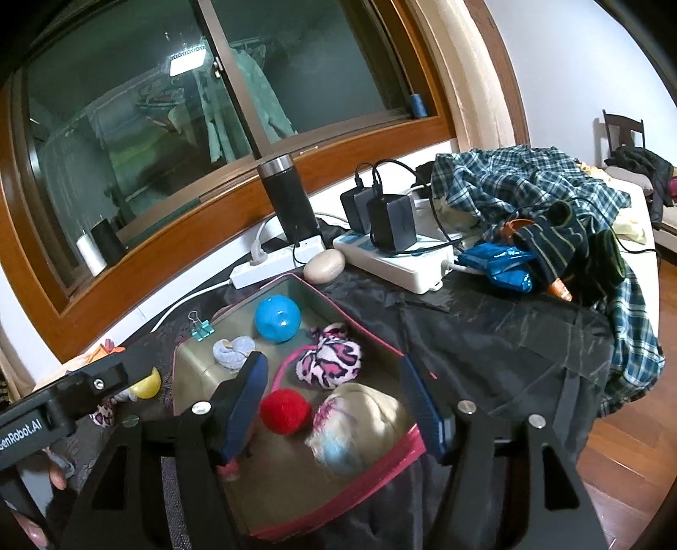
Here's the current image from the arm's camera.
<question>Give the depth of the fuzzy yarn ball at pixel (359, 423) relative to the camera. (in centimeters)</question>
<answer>roughly 14.1 cm</answer>
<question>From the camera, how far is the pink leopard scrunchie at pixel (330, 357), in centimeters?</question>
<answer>roughly 20.1 cm</answer>
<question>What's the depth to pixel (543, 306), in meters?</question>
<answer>roughly 0.200 m</answer>
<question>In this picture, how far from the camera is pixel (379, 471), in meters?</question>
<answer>roughly 0.110 m</answer>
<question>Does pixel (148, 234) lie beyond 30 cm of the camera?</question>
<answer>yes</answer>
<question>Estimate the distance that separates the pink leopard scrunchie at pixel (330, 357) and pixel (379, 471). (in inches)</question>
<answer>roughly 4.1 in</answer>
